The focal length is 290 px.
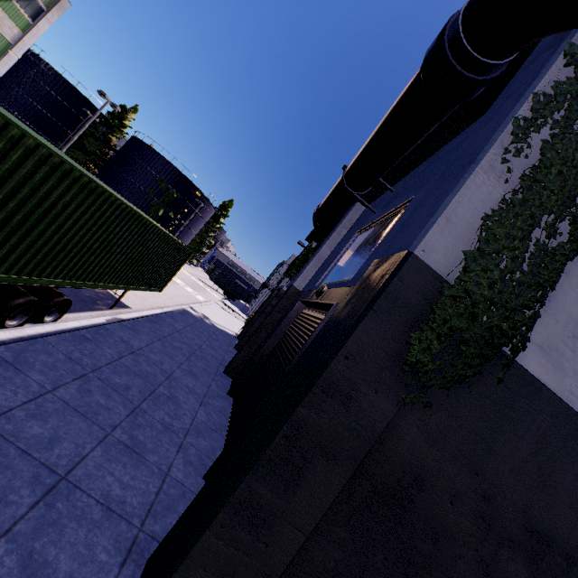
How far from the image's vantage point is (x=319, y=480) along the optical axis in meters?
3.02

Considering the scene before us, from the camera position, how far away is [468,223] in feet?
10.8

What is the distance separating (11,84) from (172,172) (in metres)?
26.7

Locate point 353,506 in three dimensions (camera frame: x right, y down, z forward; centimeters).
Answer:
(80, 268, 357)

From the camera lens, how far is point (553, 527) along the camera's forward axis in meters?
3.88

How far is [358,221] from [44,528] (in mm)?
12078

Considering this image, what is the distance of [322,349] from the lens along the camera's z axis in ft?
11.2

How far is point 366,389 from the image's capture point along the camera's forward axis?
122 inches

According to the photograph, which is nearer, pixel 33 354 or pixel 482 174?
pixel 482 174

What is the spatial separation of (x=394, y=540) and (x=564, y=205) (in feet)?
14.8

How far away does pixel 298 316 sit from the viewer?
35.7 feet

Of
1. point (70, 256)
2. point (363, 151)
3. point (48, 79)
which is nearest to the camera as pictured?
point (70, 256)

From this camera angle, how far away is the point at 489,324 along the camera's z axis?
10.0 ft

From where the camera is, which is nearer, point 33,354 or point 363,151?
point 33,354

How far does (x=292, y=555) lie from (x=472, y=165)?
4.69 meters

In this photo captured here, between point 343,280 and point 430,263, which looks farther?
point 343,280

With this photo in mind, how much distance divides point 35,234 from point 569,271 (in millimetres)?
8349

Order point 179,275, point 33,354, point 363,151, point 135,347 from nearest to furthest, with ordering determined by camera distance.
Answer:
point 33,354
point 363,151
point 135,347
point 179,275

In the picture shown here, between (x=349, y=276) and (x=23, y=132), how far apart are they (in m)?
6.60

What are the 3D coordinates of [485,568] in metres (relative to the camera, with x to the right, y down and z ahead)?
(2.55, 3.63, 3.76)

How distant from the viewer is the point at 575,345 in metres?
3.99

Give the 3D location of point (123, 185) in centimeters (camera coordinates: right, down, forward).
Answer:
(-2632, -1643, 4591)

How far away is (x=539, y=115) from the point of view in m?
3.37
